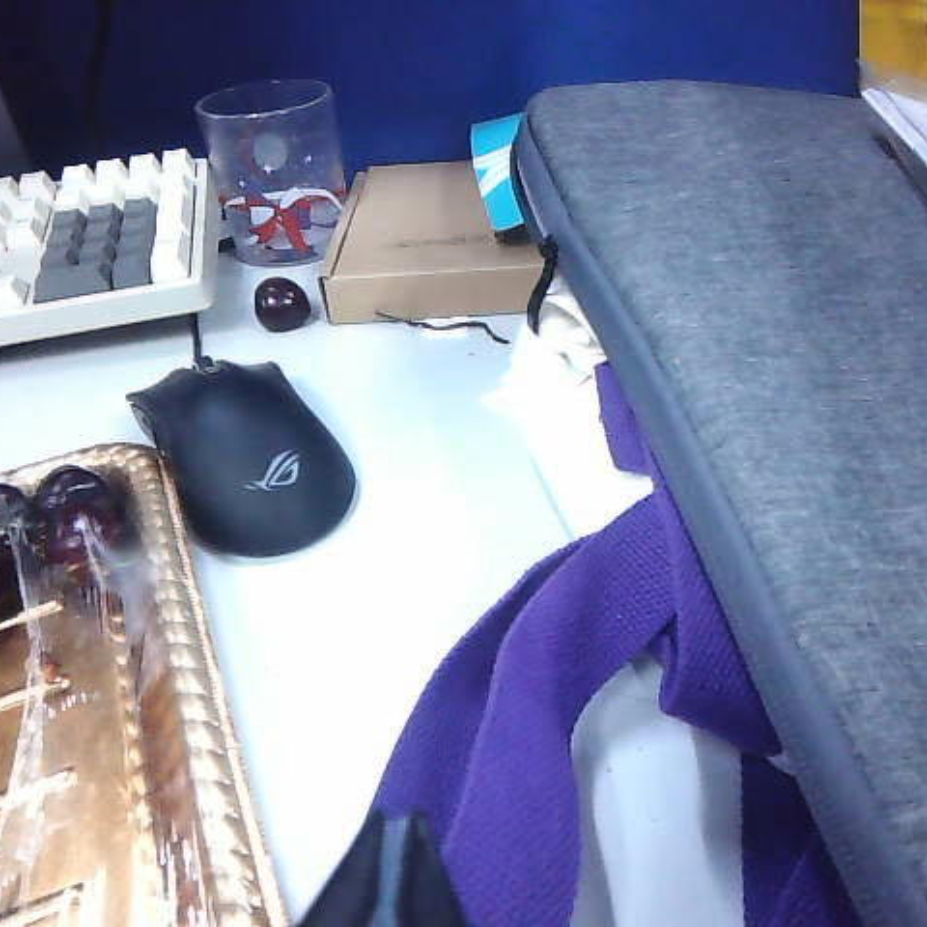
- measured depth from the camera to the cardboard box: 18.3 inches
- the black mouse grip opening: 2.3 inches
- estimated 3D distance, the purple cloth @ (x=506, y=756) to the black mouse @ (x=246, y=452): 6.5 inches
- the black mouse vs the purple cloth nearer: the purple cloth
